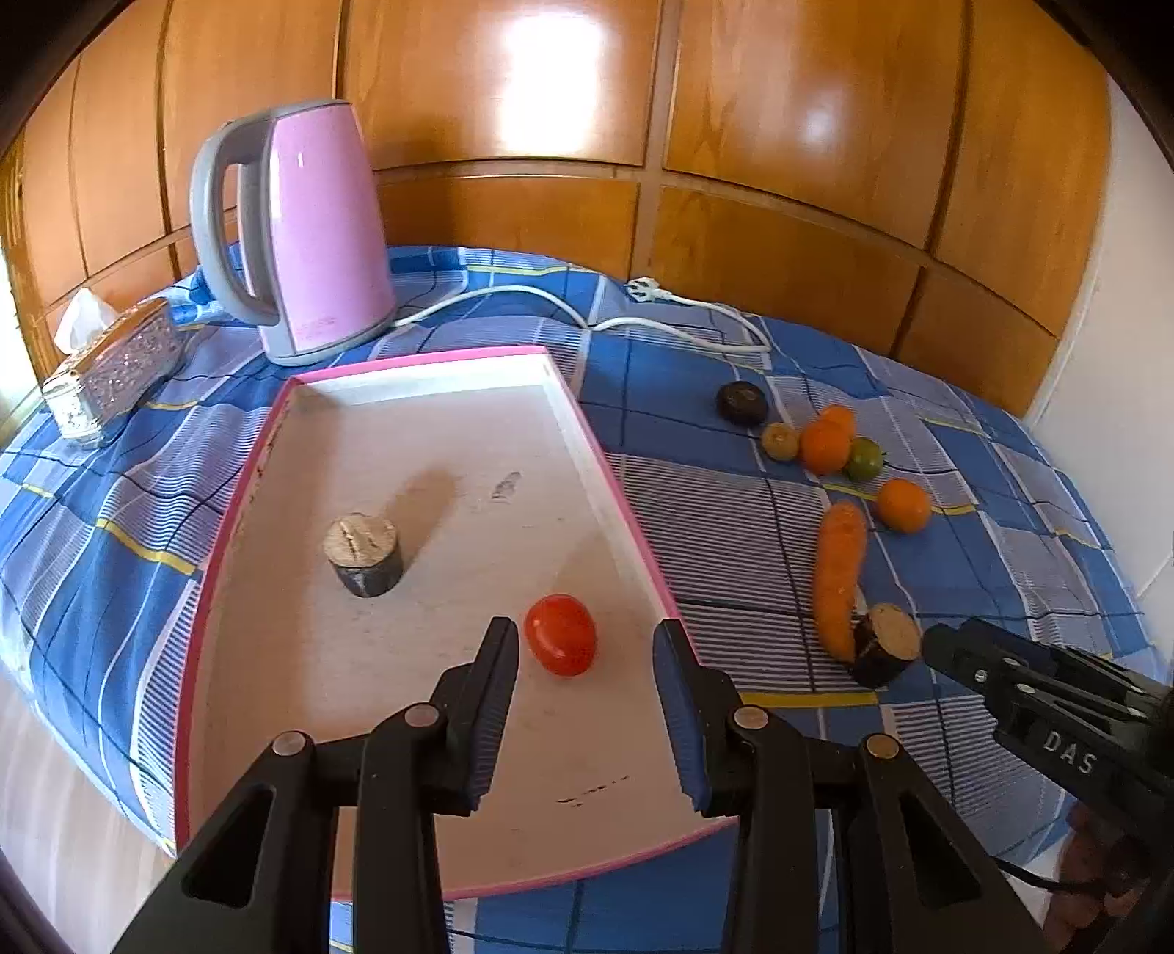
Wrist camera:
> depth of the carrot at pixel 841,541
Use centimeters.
20.4 centimeters
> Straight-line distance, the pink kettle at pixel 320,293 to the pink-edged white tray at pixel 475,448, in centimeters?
21.6 centimeters
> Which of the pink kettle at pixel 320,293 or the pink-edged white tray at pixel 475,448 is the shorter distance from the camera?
the pink-edged white tray
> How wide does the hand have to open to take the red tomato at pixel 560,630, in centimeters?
2.4 centimeters
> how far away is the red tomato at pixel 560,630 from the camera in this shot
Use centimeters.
15.4 centimeters
